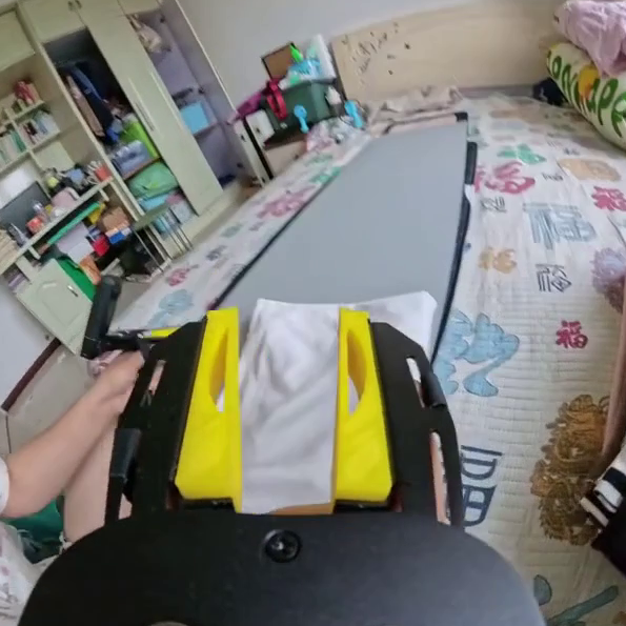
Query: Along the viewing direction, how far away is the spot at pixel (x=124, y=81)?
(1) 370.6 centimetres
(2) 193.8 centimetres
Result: 2
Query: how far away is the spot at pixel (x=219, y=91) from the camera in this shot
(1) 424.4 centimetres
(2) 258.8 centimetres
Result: 2
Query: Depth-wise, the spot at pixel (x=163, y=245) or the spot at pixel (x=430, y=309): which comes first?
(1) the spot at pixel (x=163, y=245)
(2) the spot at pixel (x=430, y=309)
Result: 2
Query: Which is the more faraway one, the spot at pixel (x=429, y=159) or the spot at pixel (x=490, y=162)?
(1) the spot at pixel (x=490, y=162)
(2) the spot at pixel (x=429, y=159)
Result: 2
